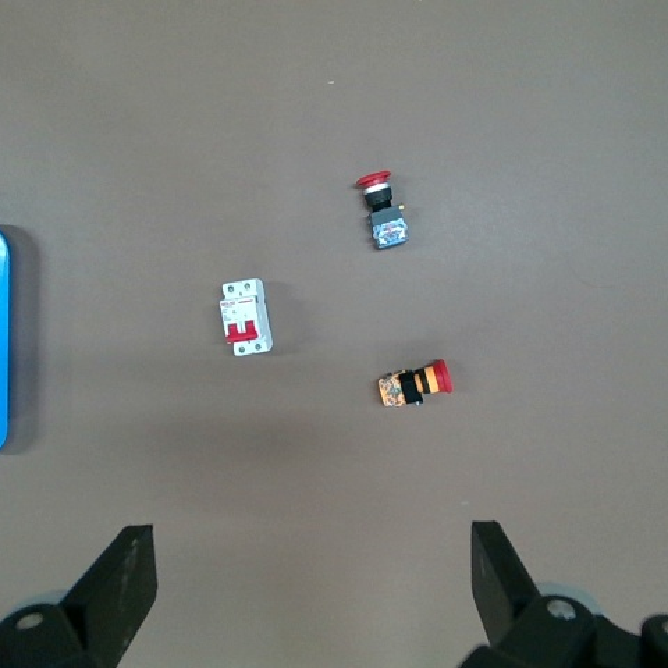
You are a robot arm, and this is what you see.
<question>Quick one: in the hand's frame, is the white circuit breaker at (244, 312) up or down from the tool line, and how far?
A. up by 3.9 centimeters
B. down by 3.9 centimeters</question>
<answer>A.</answer>
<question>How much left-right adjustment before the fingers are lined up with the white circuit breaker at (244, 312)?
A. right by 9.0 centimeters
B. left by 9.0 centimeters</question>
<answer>B.</answer>
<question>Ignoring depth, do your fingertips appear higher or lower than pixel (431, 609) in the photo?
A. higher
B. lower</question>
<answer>A.</answer>
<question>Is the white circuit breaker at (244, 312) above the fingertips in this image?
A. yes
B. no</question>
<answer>A.</answer>
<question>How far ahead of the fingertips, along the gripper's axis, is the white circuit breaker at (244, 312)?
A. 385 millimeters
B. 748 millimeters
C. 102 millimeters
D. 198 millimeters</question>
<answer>A.</answer>
